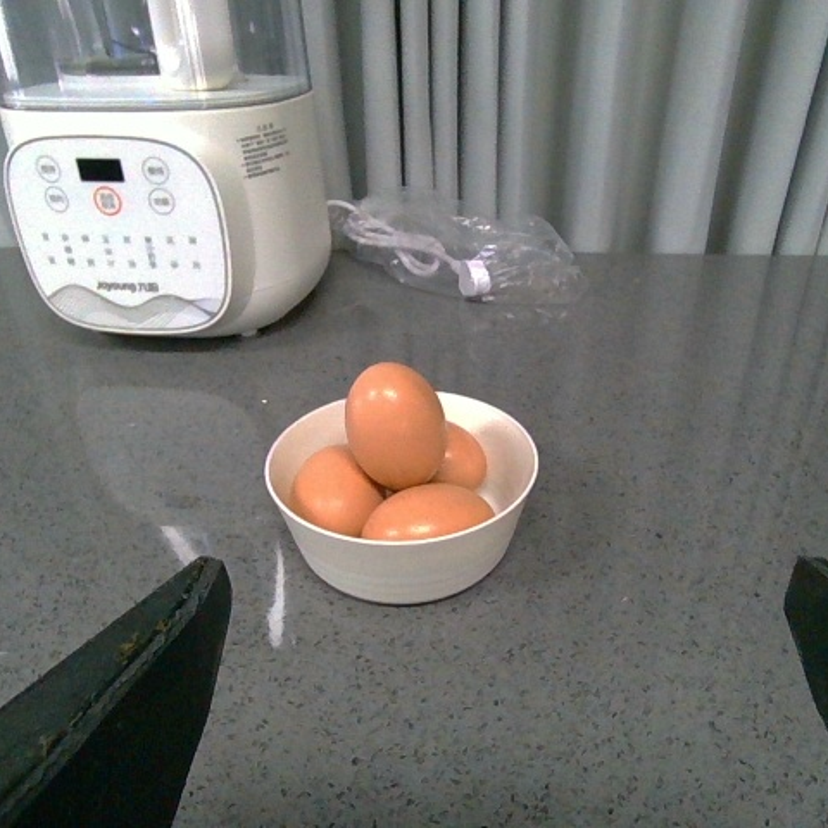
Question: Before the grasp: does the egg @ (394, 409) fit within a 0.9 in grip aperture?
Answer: no

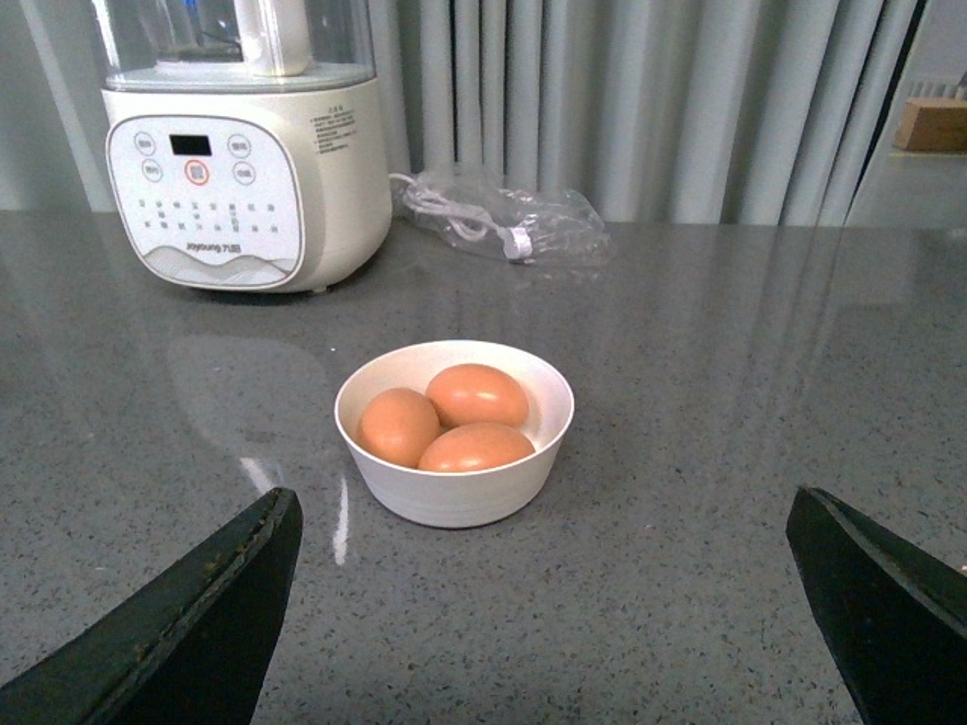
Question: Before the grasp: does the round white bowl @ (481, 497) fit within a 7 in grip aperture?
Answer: yes

